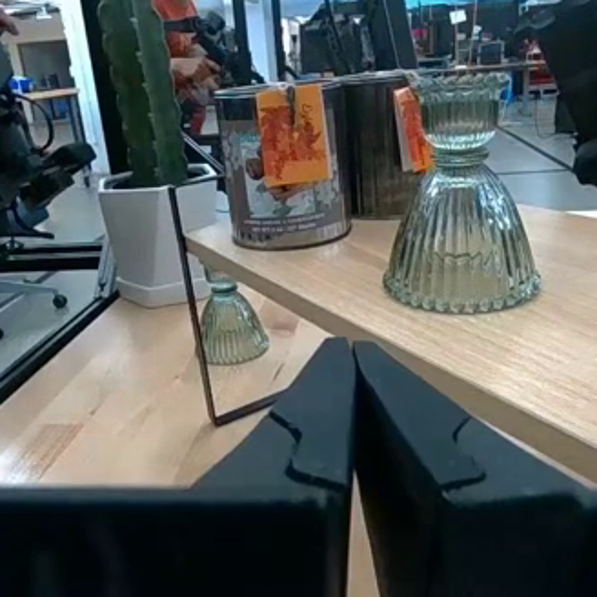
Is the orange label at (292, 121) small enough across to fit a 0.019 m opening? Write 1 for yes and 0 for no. 0
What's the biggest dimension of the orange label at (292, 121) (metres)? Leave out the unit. 0.050
